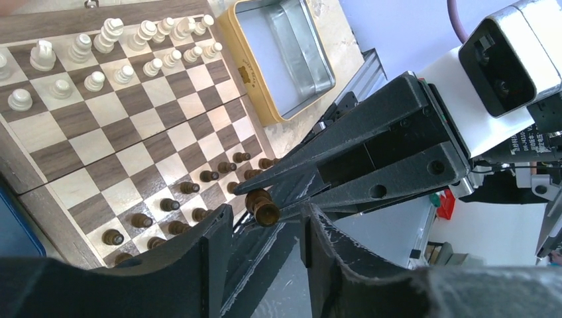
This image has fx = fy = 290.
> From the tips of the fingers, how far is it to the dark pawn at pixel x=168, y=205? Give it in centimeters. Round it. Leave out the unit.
21
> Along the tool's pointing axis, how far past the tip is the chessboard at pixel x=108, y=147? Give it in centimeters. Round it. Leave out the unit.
13
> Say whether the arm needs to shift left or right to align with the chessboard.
left
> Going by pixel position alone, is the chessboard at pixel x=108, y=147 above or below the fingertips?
above
